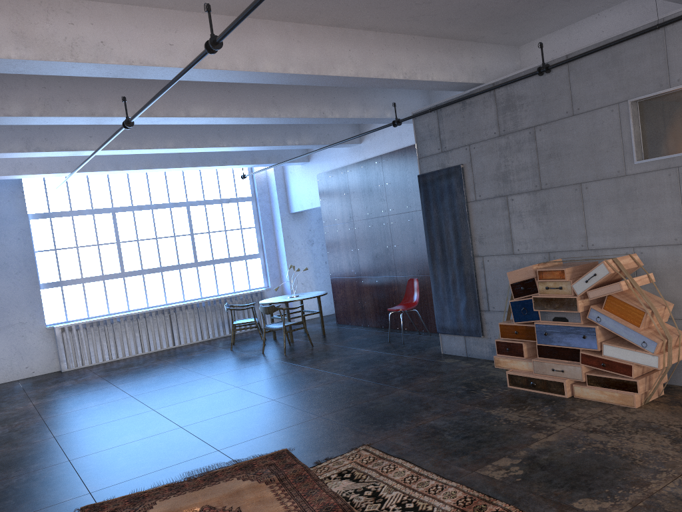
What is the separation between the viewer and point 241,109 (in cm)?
746

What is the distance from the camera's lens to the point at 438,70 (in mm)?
6928

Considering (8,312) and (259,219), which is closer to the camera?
(8,312)

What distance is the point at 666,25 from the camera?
5097mm

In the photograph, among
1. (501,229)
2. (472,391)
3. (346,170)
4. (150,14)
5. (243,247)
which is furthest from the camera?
(243,247)

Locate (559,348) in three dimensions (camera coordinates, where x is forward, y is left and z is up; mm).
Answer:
(5765, -1894, -776)

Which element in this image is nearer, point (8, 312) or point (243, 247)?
point (8, 312)

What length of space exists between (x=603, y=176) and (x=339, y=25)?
3.09 meters

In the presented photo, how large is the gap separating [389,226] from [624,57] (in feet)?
18.1

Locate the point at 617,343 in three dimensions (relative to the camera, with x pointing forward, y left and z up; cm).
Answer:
(527, -225, -67)

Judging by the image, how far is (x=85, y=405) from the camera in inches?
317

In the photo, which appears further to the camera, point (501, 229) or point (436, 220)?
point (436, 220)

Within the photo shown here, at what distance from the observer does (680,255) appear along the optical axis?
5.37 meters

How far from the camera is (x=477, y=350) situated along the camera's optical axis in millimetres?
7689

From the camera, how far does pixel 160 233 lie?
489 inches

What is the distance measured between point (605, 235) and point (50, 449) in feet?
20.2

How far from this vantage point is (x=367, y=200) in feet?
36.0

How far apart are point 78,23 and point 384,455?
13.9 ft

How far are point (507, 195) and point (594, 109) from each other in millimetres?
1408

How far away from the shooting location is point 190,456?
213 inches

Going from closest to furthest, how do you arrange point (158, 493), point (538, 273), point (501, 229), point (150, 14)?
1. point (158, 493)
2. point (150, 14)
3. point (538, 273)
4. point (501, 229)

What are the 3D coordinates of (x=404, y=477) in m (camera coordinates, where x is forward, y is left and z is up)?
(4.27, -0.28, -1.51)

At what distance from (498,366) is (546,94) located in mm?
2962
